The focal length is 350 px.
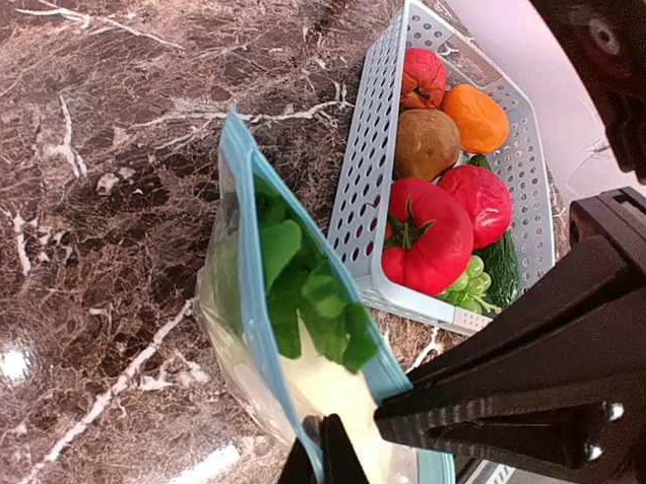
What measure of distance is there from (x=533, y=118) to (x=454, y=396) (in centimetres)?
39.2

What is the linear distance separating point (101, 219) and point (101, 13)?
7.44 inches

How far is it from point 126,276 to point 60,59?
0.592 feet

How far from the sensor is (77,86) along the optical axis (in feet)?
0.632

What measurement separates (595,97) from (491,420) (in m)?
0.090

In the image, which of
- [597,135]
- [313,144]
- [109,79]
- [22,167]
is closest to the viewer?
[22,167]

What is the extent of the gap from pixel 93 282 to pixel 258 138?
6.17 inches

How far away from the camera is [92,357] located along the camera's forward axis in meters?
0.167

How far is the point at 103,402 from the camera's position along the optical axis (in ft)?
0.535

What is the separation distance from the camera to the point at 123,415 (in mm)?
167

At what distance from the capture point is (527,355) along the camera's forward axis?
6.8 centimetres

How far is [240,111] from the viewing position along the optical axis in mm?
253

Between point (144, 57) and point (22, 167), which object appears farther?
point (144, 57)

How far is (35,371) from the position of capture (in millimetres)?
146

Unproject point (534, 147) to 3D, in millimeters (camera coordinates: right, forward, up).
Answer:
(240, 335, 106)

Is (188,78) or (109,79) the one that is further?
(188,78)

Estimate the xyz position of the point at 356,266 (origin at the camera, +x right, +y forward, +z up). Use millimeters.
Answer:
(18, 194, -14)

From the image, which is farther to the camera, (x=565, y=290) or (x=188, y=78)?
(x=188, y=78)

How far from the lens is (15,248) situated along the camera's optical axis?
0.155m

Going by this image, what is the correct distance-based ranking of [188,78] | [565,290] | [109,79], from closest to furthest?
[565,290] → [109,79] → [188,78]

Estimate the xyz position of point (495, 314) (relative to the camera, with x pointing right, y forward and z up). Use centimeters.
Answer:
(15.5, 28.3, -6.4)

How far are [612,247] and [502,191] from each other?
0.706 feet

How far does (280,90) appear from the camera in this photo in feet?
0.907
